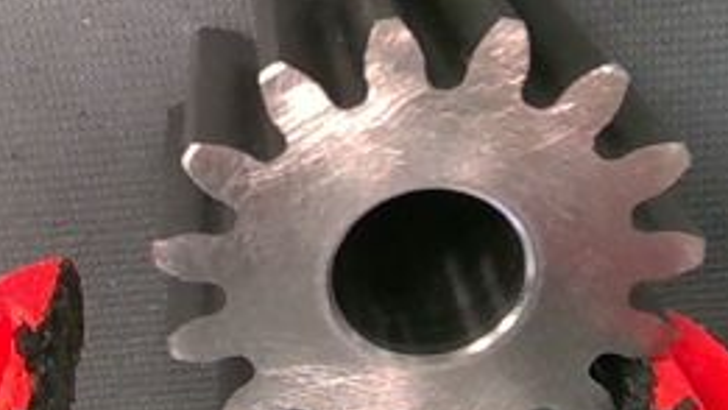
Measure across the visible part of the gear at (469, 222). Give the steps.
Physical size ≈ 3.9 cm
Opposite edges: (182, 164), (690, 267)
Apparent size = √((690 − 182)² + (267 − 164)²) = 518 px
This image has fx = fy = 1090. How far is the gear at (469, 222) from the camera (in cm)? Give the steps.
Distance from the camera = focal length × physical size / apparent size = 1090 × 3.9 / 518 = 8.2 cm
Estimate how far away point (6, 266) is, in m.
0.111
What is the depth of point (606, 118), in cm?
7.8
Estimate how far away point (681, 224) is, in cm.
8.3
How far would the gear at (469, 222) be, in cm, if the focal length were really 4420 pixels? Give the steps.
Distance from the camera = focal length × physical size / apparent size = 4420 × 3.9 / 518 = 33.3 cm
